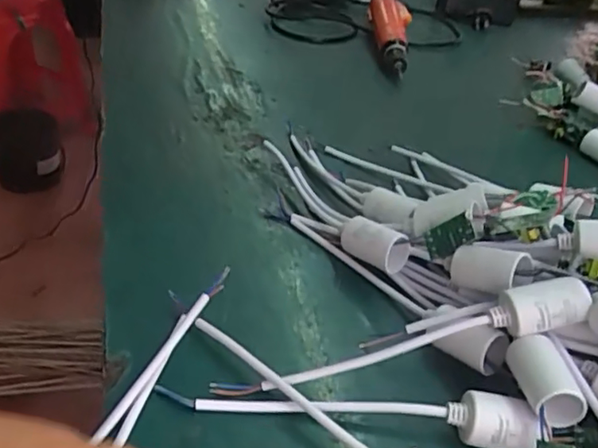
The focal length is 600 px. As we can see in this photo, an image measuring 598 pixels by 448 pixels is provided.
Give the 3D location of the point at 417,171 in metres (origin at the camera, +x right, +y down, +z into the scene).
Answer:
(0.110, -0.048, 0.555)

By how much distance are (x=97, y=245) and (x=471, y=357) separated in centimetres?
134.7

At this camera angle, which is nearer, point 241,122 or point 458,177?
point 458,177

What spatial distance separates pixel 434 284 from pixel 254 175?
0.649 feet

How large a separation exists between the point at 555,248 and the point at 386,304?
0.373ft

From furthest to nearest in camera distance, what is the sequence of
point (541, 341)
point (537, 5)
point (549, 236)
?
point (537, 5) > point (549, 236) > point (541, 341)

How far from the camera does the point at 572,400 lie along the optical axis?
302 mm

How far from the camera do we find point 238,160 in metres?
0.54

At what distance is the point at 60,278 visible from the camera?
5.051ft

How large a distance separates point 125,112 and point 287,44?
14.15 inches

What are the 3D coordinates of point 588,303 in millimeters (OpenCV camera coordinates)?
(156, 43, 324)

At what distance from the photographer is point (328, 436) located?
31.5cm

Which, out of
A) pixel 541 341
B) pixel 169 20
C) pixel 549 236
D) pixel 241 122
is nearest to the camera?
pixel 541 341

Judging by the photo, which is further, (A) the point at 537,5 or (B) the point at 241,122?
(A) the point at 537,5

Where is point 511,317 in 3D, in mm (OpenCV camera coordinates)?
(118, 52, 333)

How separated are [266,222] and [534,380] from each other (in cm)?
22.4

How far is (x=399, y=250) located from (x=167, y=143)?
10.47 inches

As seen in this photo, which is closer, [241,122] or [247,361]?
[247,361]

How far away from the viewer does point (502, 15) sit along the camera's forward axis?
0.93 metres

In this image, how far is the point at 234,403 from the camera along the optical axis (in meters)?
0.32

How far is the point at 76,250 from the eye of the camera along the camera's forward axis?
1.54m

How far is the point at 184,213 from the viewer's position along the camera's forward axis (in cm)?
47.8

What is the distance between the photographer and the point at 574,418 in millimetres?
308
